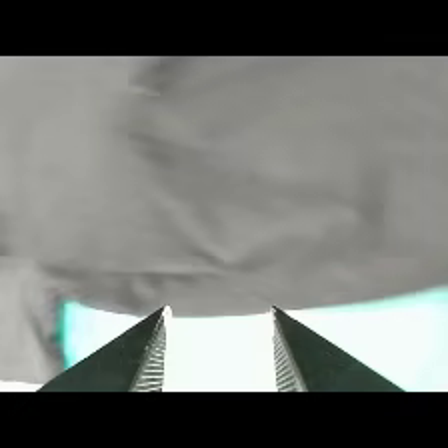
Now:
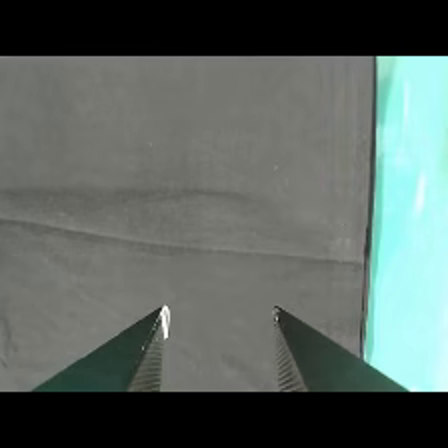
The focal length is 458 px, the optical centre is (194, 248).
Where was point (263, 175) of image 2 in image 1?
out of view
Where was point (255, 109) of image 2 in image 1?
out of view
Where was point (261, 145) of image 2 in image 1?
out of view
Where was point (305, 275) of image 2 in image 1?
out of view
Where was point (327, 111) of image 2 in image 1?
out of view
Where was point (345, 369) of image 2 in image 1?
on the gripper
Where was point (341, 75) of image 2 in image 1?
out of view
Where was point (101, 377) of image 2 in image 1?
on the gripper
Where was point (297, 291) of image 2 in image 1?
out of view
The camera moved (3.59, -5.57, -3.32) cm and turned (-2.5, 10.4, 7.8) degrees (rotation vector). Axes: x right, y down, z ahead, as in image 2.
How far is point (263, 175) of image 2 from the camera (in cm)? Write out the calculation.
In image 1: out of view, so can't triangulate
Estimated depth ~ 31.8 cm
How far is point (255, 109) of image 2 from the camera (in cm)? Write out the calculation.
In image 1: out of view, so can't triangulate
Estimated depth ~ 30.8 cm
